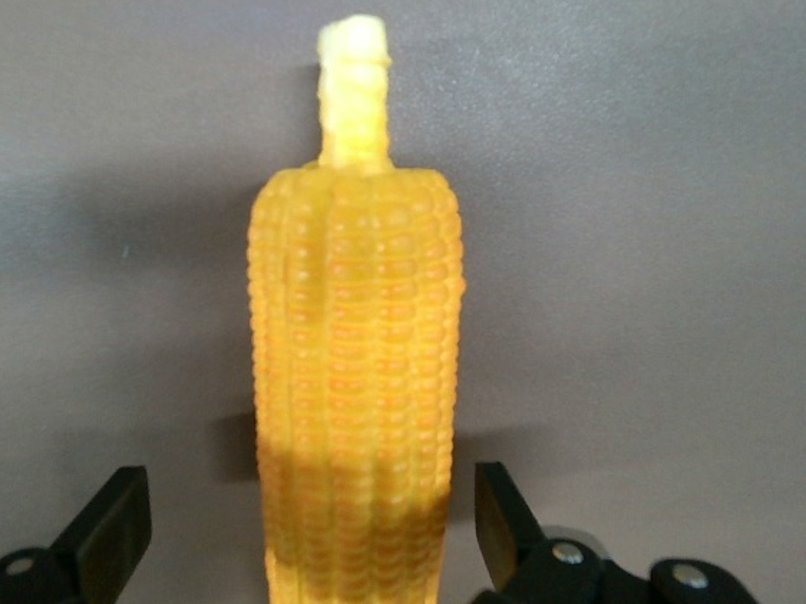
Q: Compute the lateral displacement of the corn at pixel (354, 237) from the center of the fingertips. (in cm)
A: 1.1 cm right
Q: Seen from my wrist camera, is the corn at pixel (354, 237) above or below my line, and how far? (in cm)
A: 7.2 cm up
